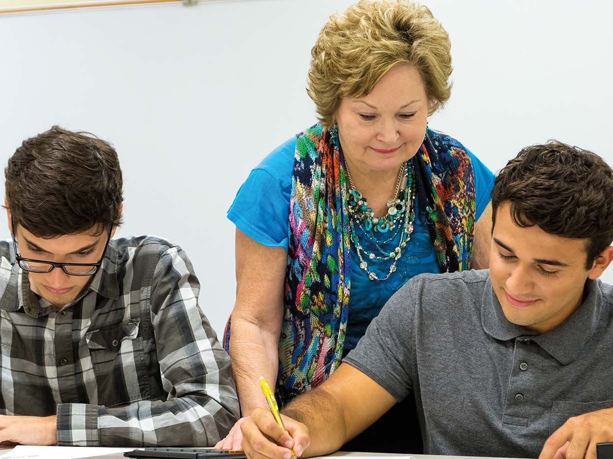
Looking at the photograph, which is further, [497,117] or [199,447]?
[497,117]

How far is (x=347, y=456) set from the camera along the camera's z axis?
1.41m

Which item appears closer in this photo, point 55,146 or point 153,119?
point 55,146

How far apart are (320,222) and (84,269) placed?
520 mm

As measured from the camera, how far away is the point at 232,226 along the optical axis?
3.56 metres

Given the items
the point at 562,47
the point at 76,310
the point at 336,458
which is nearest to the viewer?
the point at 336,458

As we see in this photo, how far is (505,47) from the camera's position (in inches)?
127

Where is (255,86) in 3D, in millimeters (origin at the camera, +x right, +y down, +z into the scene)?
(-217, -612, 3477)

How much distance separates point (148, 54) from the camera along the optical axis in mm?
3579

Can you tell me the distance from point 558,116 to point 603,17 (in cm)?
41

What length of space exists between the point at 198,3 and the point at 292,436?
102 inches

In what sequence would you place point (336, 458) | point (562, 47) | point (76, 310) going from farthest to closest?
point (562, 47) → point (76, 310) → point (336, 458)

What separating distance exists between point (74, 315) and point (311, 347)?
0.52 m

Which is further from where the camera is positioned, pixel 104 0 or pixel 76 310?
pixel 104 0

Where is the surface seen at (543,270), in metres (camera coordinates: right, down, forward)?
(0.43, 0.07, 1.47)

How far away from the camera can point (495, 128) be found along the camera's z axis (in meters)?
3.27

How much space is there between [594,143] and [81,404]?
2366 mm

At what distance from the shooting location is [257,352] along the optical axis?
5.76 ft

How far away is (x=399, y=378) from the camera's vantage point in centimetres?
162

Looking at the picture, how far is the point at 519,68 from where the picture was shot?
3.23 metres

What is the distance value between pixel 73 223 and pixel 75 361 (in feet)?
1.18

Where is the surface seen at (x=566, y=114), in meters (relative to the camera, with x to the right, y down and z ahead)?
(1.03, -0.45, 3.21)

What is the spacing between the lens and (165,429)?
1.51 metres
